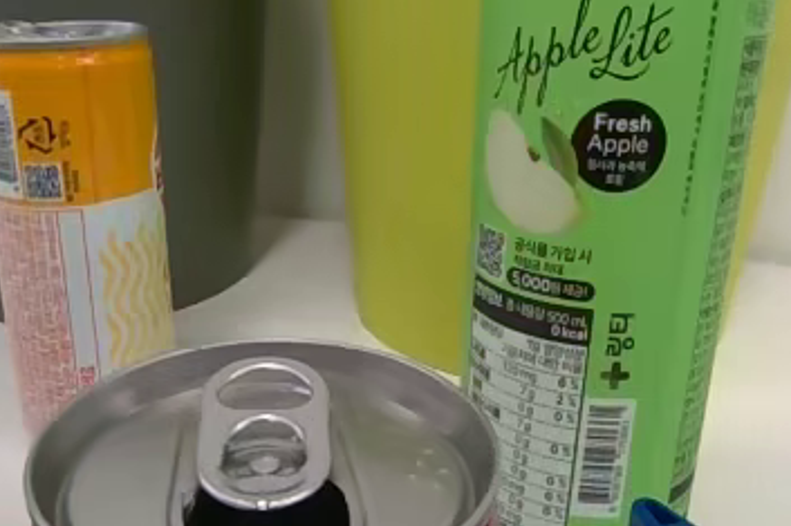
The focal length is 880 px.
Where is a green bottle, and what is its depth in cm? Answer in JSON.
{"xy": [624, 32], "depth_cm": 17.6}
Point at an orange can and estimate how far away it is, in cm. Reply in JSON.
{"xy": [68, 146], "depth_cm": 24.0}
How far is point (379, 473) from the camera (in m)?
0.10
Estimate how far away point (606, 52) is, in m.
0.18
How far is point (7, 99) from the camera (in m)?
0.24
